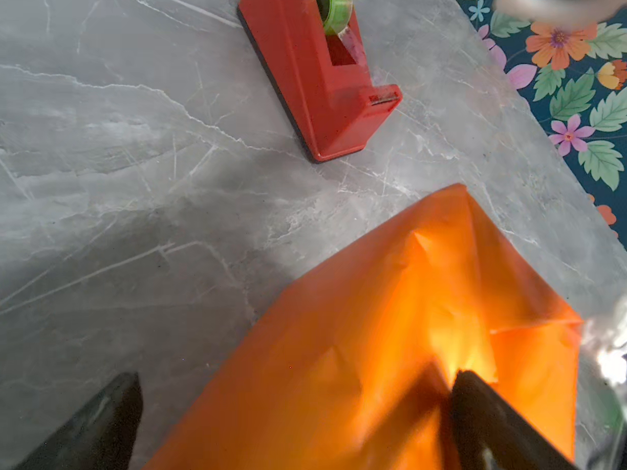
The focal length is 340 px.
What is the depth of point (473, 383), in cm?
8.5
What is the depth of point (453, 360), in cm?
9.2
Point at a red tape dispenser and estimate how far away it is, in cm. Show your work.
Location: (295, 4)
Edges: (265, 67), (356, 22)
Apparent size = √((356 - 265)² + (67 - 22)²) = 102 px
Real size ≈ 7.8 cm
Depth = focal length · real size / apparent size = 340 · 7.8 / 102 = 26.0 cm
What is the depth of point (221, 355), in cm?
18.6
